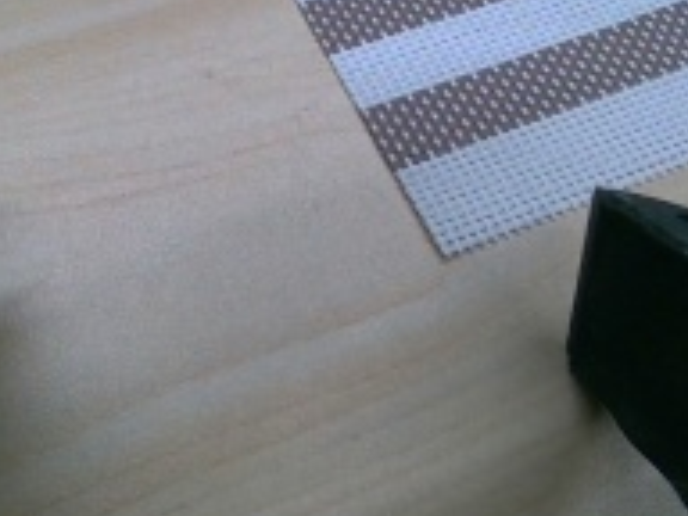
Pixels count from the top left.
Query: Q: distance between the spot at (69, 12) and the spot at (546, 335)?
[a] 0.14 meters [b] 0.09 meters
Result: b
Query: what is distance of the spot at (241, 309) to the camera
[a] 0.34 meters [b] 0.10 meters [c] 0.19 meters
Result: b
Query: How much distance separates the camera from the spot at (69, 12)?
[a] 0.25 meters [b] 0.12 meters
Result: b
